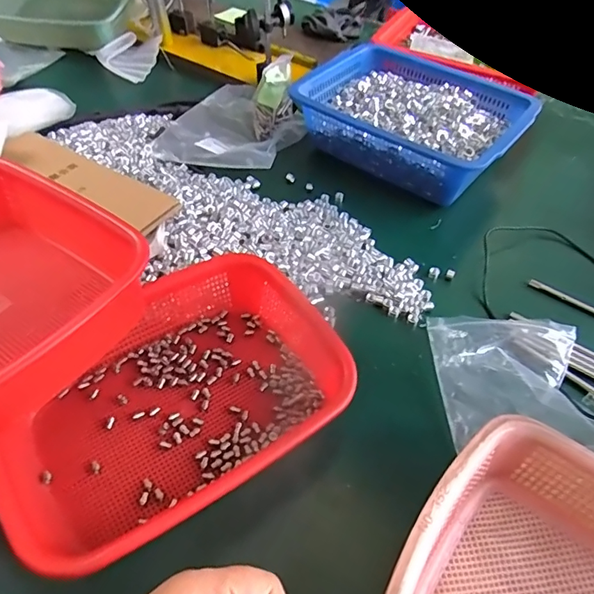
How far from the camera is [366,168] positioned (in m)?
0.73

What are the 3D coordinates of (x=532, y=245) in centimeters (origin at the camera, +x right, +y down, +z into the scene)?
(31.9, -7.0, 65.5)

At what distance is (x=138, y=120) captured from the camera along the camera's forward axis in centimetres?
78.3

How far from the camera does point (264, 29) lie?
80.4 cm

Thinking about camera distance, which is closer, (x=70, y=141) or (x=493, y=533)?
(x=493, y=533)

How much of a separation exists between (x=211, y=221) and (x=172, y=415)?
27.2cm

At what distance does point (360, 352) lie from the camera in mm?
517

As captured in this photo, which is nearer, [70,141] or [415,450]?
[415,450]

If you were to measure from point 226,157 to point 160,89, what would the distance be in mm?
345

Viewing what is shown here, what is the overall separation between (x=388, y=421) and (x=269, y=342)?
5.71 inches

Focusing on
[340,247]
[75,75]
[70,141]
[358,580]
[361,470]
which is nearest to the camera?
[358,580]

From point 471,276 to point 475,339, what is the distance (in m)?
0.14

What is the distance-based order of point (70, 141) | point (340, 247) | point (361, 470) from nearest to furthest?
point (361, 470) → point (340, 247) → point (70, 141)

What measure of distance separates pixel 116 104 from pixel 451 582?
87.3 cm

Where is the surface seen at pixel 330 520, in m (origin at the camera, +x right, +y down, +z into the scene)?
(0.029, 0.191, 0.414)

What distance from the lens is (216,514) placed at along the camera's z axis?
0.42 metres

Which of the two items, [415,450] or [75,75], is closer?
[415,450]

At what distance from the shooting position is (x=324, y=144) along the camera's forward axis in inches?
29.35

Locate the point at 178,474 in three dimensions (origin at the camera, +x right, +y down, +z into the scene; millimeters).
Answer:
(-103, 154, 419)

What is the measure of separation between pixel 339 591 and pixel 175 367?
9.71 inches

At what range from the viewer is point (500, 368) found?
0.49 m

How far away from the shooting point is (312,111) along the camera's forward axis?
724mm

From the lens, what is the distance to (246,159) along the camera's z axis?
0.70m
